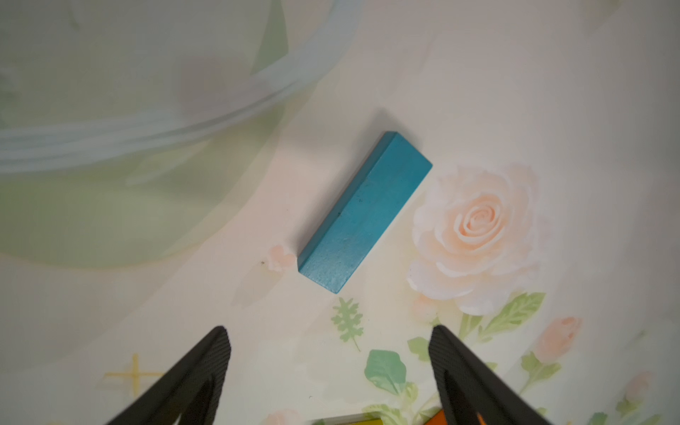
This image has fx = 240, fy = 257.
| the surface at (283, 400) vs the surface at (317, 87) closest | the surface at (317, 87) |
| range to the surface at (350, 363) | 0.187 m |
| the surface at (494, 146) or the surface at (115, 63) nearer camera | the surface at (115, 63) |
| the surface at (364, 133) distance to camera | 0.134 m |
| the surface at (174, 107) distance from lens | 0.116 m |
